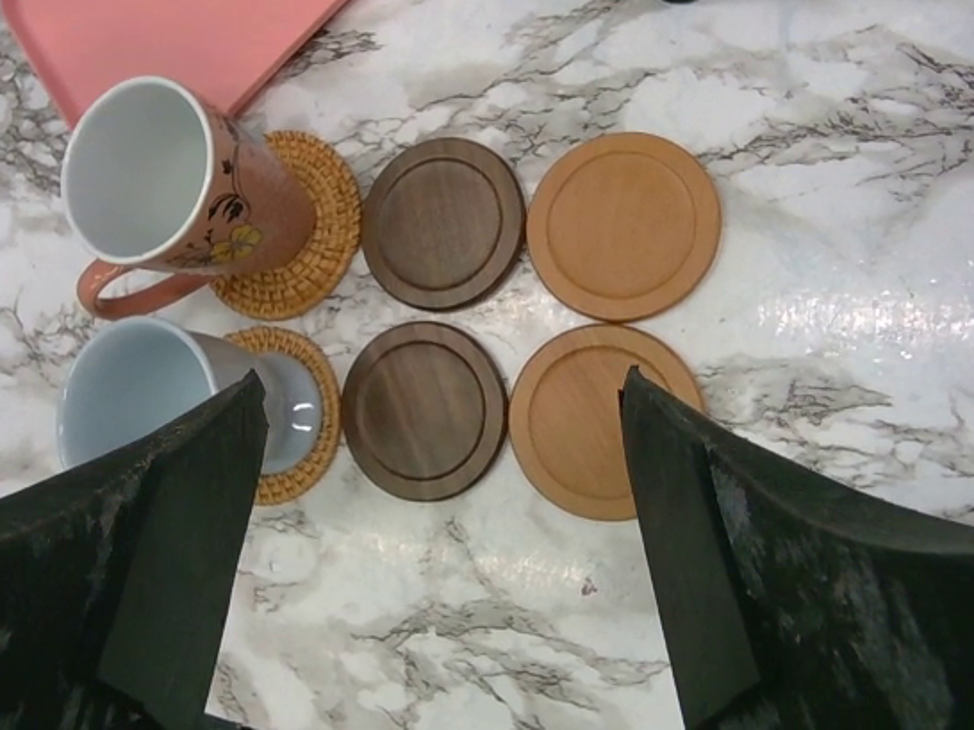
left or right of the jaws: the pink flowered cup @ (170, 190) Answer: Left
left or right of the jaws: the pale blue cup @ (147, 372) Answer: Left
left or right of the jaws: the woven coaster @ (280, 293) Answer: Left
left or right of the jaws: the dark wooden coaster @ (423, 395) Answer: Left
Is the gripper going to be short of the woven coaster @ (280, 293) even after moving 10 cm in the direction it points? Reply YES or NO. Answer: YES
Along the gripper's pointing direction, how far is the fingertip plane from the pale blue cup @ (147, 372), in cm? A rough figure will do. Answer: 10 cm
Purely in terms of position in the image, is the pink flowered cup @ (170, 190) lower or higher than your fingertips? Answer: Higher
